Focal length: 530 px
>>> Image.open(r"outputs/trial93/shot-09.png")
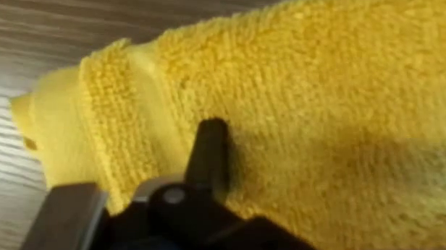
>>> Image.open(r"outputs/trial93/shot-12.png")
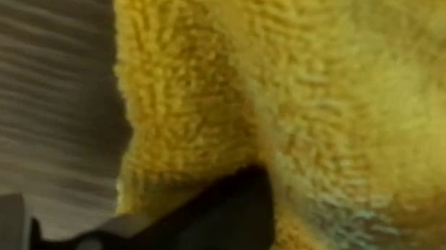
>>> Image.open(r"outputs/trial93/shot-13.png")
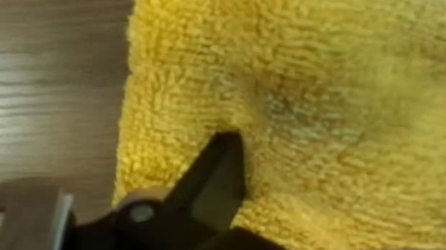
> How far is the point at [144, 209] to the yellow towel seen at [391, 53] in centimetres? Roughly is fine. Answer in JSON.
{"result_cm": 7}
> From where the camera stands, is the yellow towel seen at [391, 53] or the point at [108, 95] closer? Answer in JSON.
{"result": "yellow towel seen at [391, 53]"}
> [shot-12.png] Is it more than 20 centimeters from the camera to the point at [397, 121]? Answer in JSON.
{"result": false}
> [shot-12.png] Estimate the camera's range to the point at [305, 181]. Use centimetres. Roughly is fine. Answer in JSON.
{"result_cm": 13}
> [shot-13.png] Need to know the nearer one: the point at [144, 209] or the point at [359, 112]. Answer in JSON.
{"result": "point at [144, 209]"}
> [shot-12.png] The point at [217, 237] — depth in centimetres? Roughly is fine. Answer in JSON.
{"result_cm": 12}
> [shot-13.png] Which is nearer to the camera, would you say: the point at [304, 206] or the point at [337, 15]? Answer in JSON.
{"result": "point at [337, 15]"}
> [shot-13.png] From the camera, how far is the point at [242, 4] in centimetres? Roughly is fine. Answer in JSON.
{"result_cm": 13}
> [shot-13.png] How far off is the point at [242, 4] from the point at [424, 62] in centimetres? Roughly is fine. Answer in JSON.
{"result_cm": 5}
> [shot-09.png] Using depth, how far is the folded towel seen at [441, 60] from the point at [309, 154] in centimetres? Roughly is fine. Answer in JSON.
{"result_cm": 5}
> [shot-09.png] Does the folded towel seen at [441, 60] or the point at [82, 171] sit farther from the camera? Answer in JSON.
{"result": "point at [82, 171]"}
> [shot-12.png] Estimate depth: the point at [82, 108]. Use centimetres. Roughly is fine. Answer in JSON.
{"result_cm": 13}
